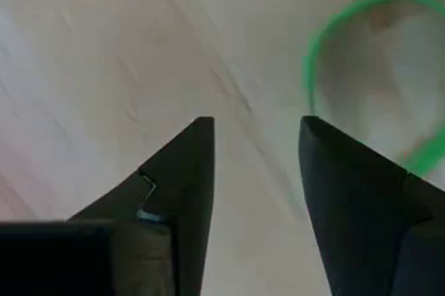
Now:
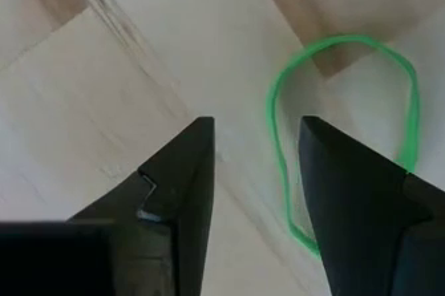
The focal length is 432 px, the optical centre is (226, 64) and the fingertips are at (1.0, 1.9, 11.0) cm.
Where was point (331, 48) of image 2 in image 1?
[383, 2]
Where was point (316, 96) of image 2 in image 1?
[361, 53]
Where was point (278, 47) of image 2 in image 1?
out of view
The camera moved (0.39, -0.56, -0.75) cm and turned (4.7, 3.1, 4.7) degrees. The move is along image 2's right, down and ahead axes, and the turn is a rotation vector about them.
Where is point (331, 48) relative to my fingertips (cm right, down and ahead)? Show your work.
Same point in image 1: (383, 2)
Lens distortion: small
Without the rotation = (383, 2) rotated by (-4.7, -3.1, -4.7) degrees = (352, 27)
Shift in x = 352 - 331 = 21 px
Pixels from centre = 352 - 226 = 126 px
Depth = (focal length · move right - pixels from centre · move ahead) / shift = (432 · 0.39 - 126 · (-0.75)) / 21 = (168.48 - (-94.5)) / 21 = 262.98 / 21 = 12.5 cm
Right of the camera = (x - centre x) · depth / focal length = (331 - 226) · 12.5 / 432 = 3.0 cm
Down from the camera = (y - centre y) · depth / focal length = (48 - 64) · 12.5 / 432 = -0.5 cm
From the fingertips = (right, down, depth) - fingertips = (3.0, -0.5, 12.5) - (1.0, 1.9, 11.0) = (2.0, -2.4, 1.5) cm
Is that point where the fingertips would close? no
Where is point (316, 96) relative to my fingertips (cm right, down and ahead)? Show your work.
Same point in image 1: (361, 53)
Lens distortion: small
Without the rotation = (361, 53) rotated by (-4.7, -3.1, -4.7) degrees = (336, 78)
Shift in x = 336 - 316 = 20 px
Pixels from centre = 336 - 226 = 110 px
Depth = (focal length · move right - pixels from centre · move ahead) / shift = (432 · 0.39 - 110 · (-0.75)) / 20 = (168.48 - (-82.5)) / 20 = 250.98 / 20 = 12.5 cm
Right of the camera = (x - centre x) · depth / focal length = (316 - 226) · 12.5 / 432 = 2.6 cm
Down from the camera = (y - centre y) · depth / focal length = (96 - 64) · 12.5 / 432 = 0.9 cm
From the fingertips = (right, down, depth) - fingertips = (2.6, 0.9, 12.5) - (1.0, 1.9, 11.0) = (1.6, -1.0, 1.5) cm
Is that point where the fingertips would close? no
